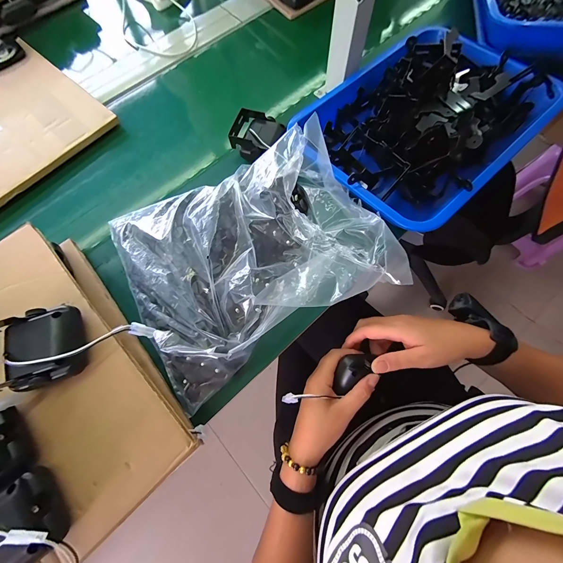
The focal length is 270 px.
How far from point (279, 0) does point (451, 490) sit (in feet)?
2.75

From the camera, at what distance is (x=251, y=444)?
1.00 m

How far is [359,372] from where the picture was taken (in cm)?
32.6

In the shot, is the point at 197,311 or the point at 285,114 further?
the point at 285,114

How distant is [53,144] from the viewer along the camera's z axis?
1.458 feet

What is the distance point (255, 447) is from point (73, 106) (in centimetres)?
111.0

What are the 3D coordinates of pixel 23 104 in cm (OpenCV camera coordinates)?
(-46.2, -31.7, 47.7)

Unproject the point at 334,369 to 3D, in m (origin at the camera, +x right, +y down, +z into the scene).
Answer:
(0.068, 0.112, 0.339)

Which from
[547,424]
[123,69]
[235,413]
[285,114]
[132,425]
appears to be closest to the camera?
[547,424]

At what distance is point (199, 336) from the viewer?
314 millimetres

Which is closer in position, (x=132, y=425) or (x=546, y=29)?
(x=132, y=425)

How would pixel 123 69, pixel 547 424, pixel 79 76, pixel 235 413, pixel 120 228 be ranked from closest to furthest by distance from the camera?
pixel 547 424 → pixel 120 228 → pixel 123 69 → pixel 79 76 → pixel 235 413

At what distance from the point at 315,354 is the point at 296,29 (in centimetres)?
73.6

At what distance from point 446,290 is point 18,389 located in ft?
4.30

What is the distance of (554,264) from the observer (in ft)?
3.63

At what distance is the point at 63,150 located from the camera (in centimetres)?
44.1

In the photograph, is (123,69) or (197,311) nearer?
(197,311)

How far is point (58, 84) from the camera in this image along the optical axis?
49.2 centimetres

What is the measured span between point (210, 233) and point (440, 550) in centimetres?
33.5

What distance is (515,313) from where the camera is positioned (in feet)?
3.61

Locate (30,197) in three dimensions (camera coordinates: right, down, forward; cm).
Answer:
(-40.3, -13.5, 42.8)

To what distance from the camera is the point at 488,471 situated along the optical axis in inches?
7.91

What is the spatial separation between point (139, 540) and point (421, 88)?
1592 mm
